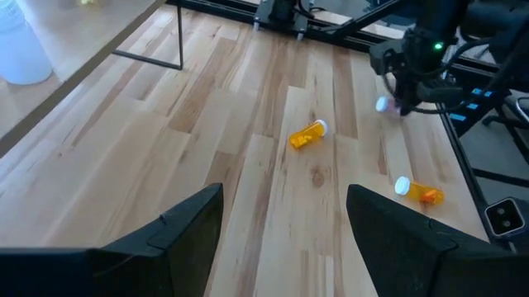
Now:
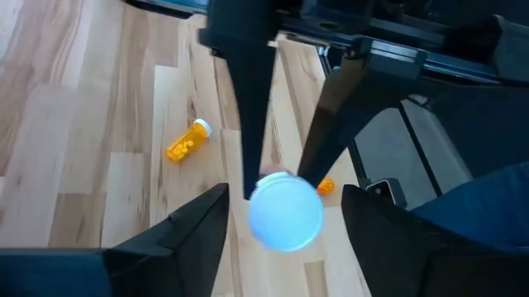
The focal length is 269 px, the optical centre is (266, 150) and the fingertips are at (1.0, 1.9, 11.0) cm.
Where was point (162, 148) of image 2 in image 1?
[287, 137]
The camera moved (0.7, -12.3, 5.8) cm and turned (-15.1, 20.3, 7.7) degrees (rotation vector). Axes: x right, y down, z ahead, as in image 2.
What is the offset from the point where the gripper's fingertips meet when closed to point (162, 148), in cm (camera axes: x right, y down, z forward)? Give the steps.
Same point in image 1: (287, 137)
Lens distortion: small
Corrected for the turn = (287, 137) rotated by (15.1, -20.3, -7.7) degrees = (181, 65)
Disparity in y = 65 − 148 = -83 px
Pixels from centre = 65 − 150 = -85 px
Depth = (focal length × move down − pixels from centre × move ahead) ÷ disparity = (269 × (-12.3) − (-85) × 5.8) ÷ (-83) = (-3308.7 − (-493)) ÷ (-83) = -2815.7 ÷ (-83) = 33.9 cm
Right of the camera = (x − centre x) × depth ÷ focal length = (162 − 266) × 33.9 ÷ 269 = -13.1 cm
Down from the camera = (y − centre y) × depth ÷ focal length = (148 − 150) × 33.9 ÷ 269 = -0.3 cm
Offset = (right, down, depth) − fingertips = (-13.1, -0.3, 33.9) − (1.0, 1.9, 11.0) = (-14.1, -2.2, 22.9) cm
Would the fingertips close on that exact spot? no
